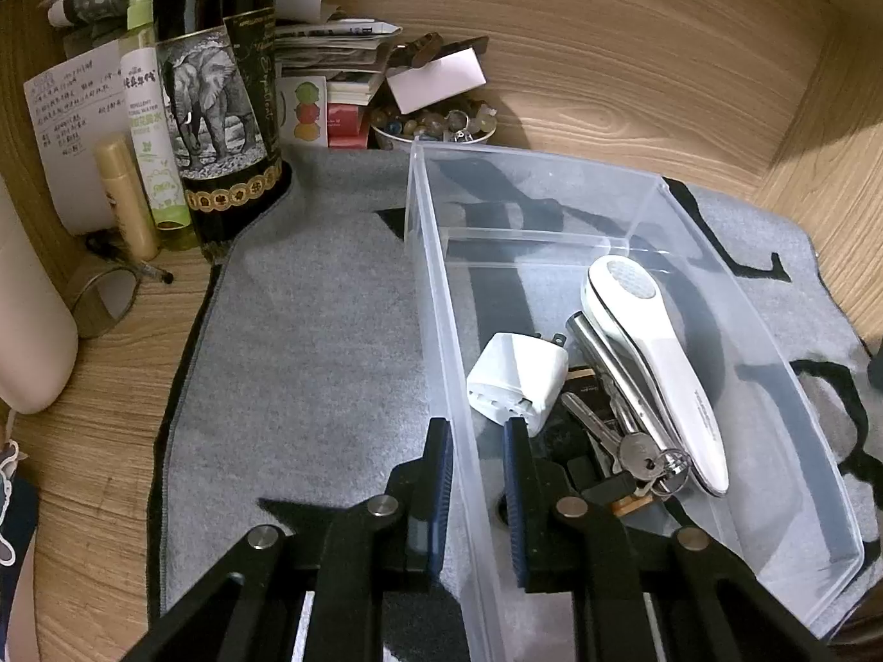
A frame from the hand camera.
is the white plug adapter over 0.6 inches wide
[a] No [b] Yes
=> b
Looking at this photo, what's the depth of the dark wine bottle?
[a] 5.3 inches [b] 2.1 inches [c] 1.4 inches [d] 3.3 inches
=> a
